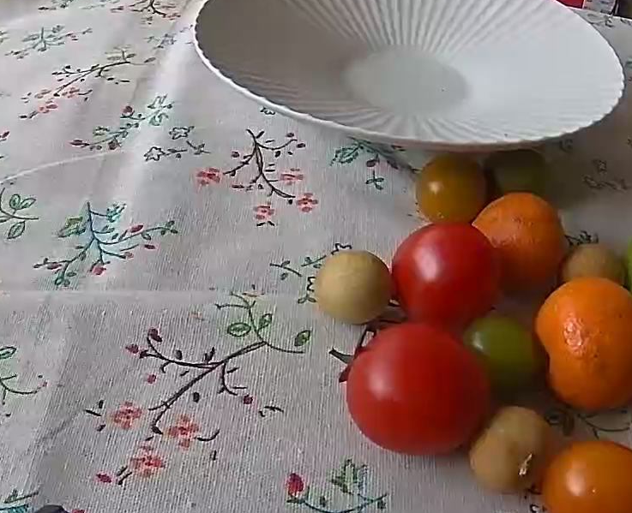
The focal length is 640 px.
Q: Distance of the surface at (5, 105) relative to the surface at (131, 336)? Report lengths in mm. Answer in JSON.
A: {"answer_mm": 191}
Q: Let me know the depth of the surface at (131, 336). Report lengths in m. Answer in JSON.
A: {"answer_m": 0.214}
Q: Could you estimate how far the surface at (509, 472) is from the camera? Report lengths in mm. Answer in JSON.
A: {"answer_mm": 164}
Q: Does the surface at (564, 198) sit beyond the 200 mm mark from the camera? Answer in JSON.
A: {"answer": true}
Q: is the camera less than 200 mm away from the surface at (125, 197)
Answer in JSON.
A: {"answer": false}
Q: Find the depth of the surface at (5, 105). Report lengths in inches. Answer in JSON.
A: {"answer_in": 12.7}
